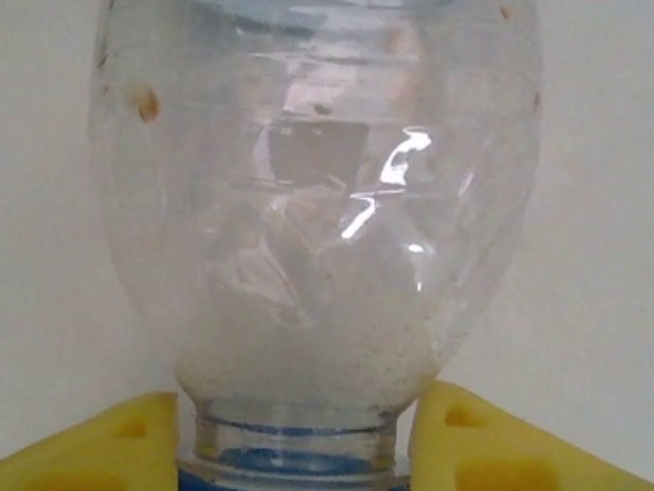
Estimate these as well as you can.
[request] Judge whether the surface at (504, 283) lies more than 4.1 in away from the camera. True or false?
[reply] True.
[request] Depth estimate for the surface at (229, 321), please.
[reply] 3.0 in.
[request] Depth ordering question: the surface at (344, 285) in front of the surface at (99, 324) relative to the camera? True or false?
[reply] True.
